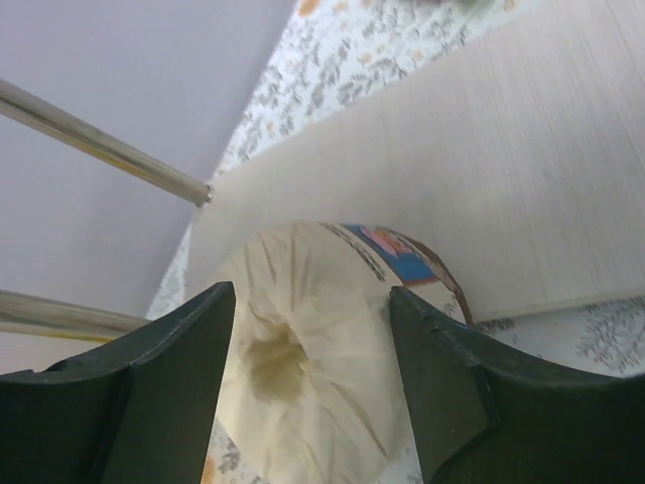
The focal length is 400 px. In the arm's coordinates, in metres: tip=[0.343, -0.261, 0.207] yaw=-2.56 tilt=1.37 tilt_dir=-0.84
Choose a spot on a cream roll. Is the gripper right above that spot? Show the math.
Cream roll: at (313, 364)
Spot straight below the gripper: (319, 297)
Offset right in the picture ≈ -0.004 m
Offset up in the picture ≈ -0.025 m
Picture right, in the arm's axes = (cos(yaw), sin(yaw)) = (cos(-2.56), sin(-2.56)) = (-0.836, -0.549)
Picture up, in the arm's axes = (-sin(yaw), cos(yaw)) = (0.549, -0.836)
Move = offset right × picture right + offset up × picture up = -0.004 × (-0.836, -0.549) + (-0.025) × (0.549, -0.836) = (-0.010, 0.023) m
Goal = tip + move = (0.343, -0.261) + (-0.010, 0.023) = (0.333, -0.238) m
Distance to move = √((-0.010)² + 0.023²) = 0.025 m
Lined up (within 0.02 m)? 0.025 ≥ 0.02, so no
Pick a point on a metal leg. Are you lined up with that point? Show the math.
Metal leg: at (102, 146)
Spot straight below the gripper: (319, 297)
Offset right in the picture ≈ -0.222 m
Offset up in the picture ≈ 0.174 m
Picture right, in the arm's axes = (cos(yaw), sin(yaw)) = (cos(-2.56), sin(-2.56)) = (-0.836, -0.549)
Picture up, in the arm's axes = (-sin(yaw), cos(yaw)) = (0.549, -0.836)
Move = offset right × picture right + offset up × picture up = -0.222 × (-0.836, -0.549) + 0.174 × (0.549, -0.836) = (0.281, -0.024) m
Goal = tip + move = (0.343, -0.261) + (0.281, -0.024) = (0.624, -0.285) m
Distance to move = √(0.281² + (-0.024)²) = 0.282 m
Lined up (within 0.02 m)? 0.282 ≥ 0.02, so no
